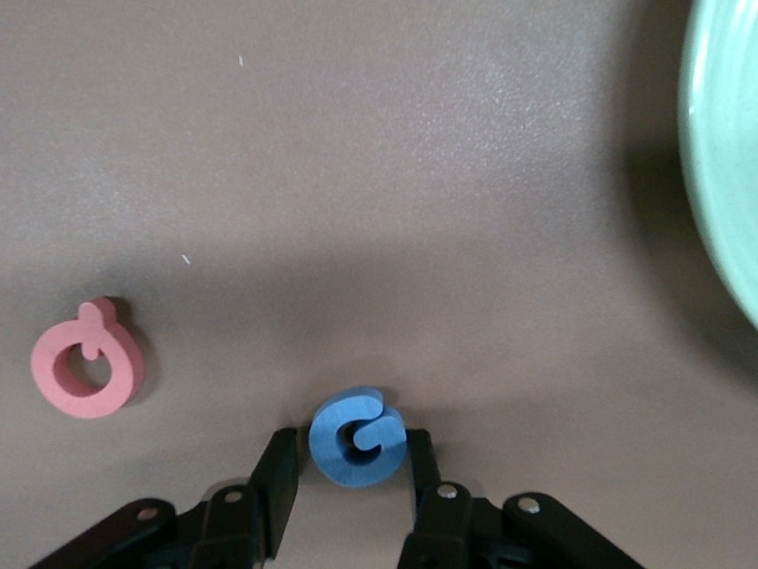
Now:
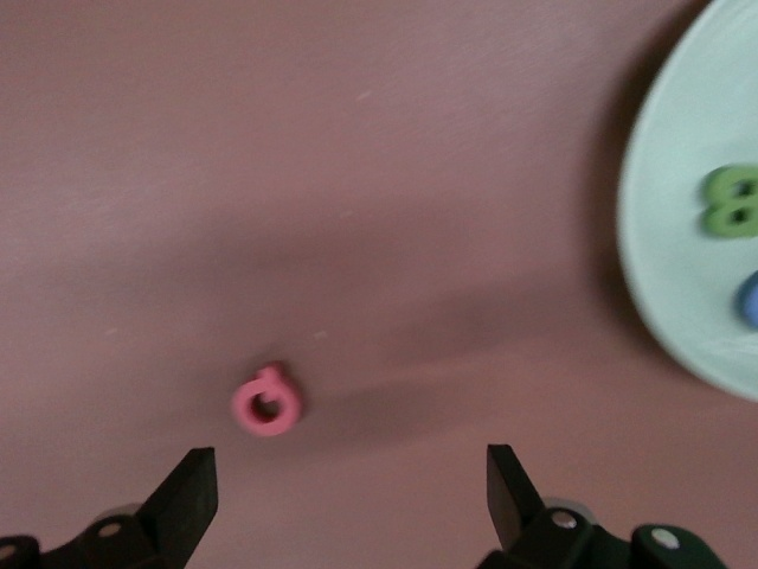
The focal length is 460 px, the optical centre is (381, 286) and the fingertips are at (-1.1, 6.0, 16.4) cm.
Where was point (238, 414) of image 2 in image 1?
[42, 372]
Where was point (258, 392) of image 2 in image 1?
[75, 341]
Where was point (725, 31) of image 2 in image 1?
out of view
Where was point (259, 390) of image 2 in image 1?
[76, 339]
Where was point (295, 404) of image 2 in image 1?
[129, 369]
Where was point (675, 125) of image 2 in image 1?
out of view
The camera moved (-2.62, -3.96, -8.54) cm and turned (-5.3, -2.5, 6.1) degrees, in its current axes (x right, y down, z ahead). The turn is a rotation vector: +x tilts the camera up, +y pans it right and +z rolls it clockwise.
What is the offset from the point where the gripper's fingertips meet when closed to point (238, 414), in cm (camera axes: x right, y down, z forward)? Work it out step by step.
In image 1: (42, 372)
Lens distortion: small
Corrected for the turn = (42, 372) rotated by (5.3, 2.5, -6.1) degrees = (85, 359)
Disparity in x = 85 - 238 = -153 px
Pixels from centre = 85 - 381 = -296 px
Depth = (focal length · move right - pixels from centre · move ahead) / disparity = (460 · (-2.62) - (-296) · (-8.54)) / (-153) = (-1205.2 - 2527.84) / (-153) = -3733.04 / (-153) = 24.4 cm
Right of the camera = (x - centre x) · depth / focal length = (238 - 381) · 24.4 / 460 = -7.6 cm
Down from the camera = (y - centre y) · depth / focal length = (414 - 286) · 24.4 / 460 = 6.8 cm
Offset = (right, down, depth) - fingertips = (-7.6, 6.8, 24.4) - (-1.1, 6.0, 16.4) = (-6.5, 0.8, 8.0) cm
Would closing now pinch that exact spot? no
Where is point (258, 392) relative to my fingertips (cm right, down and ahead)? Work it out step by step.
In image 1: (75, 341)
Lens distortion: small
Corrected for the turn = (75, 341) rotated by (5.3, 2.5, -6.1) degrees = (111, 327)
Disparity in x = 111 - 258 = -147 px
Pixels from centre = 111 - 381 = -270 px
Depth = (focal length · move right - pixels from centre · move ahead) / disparity = (460 · (-2.62) - (-270) · (-8.54)) / (-147) = (-1205.2 - 2305.8) / (-147) = -3511 / (-147) = 23.9 cm
Right of the camera = (x - centre x) · depth / focal length = (258 - 381) · 23.9 / 460 = -6.4 cm
Down from the camera = (y - centre y) · depth / focal length = (392 - 286) · 23.9 / 460 = 5.5 cm
Offset = (right, down, depth) - fingertips = (-6.4, 5.5, 23.9) - (-1.1, 6.0, 16.4) = (-5.3, -0.5, 7.5) cm
Would closing now pinch that exact spot? no
